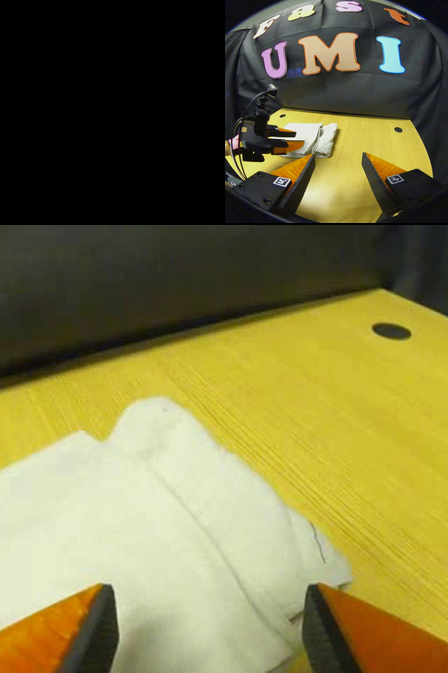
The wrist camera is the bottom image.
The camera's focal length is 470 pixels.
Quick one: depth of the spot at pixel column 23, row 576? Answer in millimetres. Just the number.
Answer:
232
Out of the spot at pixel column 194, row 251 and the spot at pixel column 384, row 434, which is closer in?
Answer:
spot at pixel column 384, row 434
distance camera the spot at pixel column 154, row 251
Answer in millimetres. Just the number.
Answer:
404
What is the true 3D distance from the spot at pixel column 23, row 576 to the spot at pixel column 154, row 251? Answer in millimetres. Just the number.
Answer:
351
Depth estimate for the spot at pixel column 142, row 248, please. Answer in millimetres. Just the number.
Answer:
394
